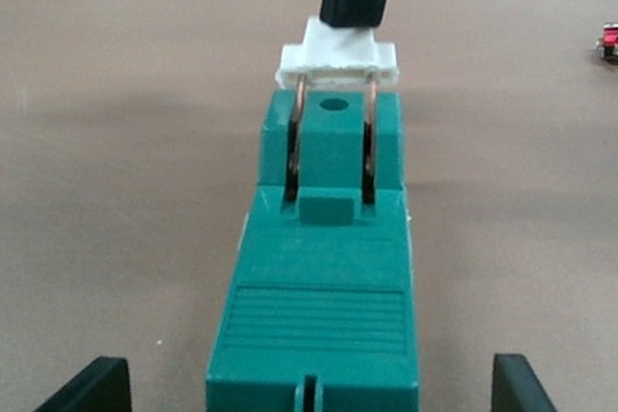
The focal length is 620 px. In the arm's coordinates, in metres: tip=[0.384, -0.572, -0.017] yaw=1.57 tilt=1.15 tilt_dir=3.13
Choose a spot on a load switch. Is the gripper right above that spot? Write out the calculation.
Load switch: pixel (313, 310)
Going straight down, the gripper lands at: (307, 389)
Offset right in the picture ~ 0.002 m
Offset up in the picture ~ -0.012 m (as if seen from straight overhead; perspective puts the point's pixel above the landing spot)
Picture right, in the arm's axes = (cos(yaw), sin(yaw)) = (cos(1.57), sin(1.57)) = (0.001, 1.000)
Picture up, in the arm's axes = (-sin(yaw), cos(yaw)) = (-1.000, 0.001)
Move = offset right * picture right + offset up * picture up = 0.002 * (0.001, 1.000) + (-0.012) * (-1.000, 0.001) = (0.012, 0.002) m
New position = tip + move = (0.384, -0.572) + (0.012, 0.002) = (0.396, -0.570) m
Length of the move = sqrt(0.012**2 + 0.002**2) = 0.012 m
Lined up (within 0.02 m)? 0.012 < 0.02, so yes
